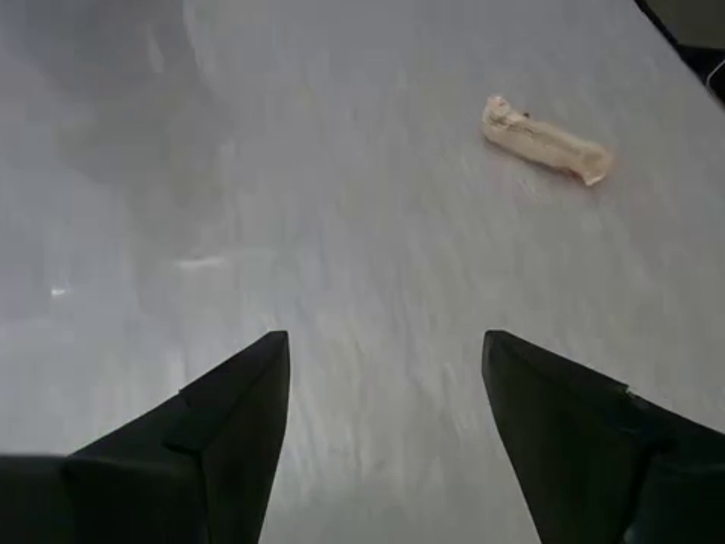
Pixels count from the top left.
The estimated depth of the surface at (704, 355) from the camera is 248 mm.
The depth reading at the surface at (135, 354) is 218 mm.
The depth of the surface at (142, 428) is 62 mm.
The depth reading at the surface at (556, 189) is 287 mm.
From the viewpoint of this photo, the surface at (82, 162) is 263 mm away.
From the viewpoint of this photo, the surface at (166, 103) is 288 mm away.
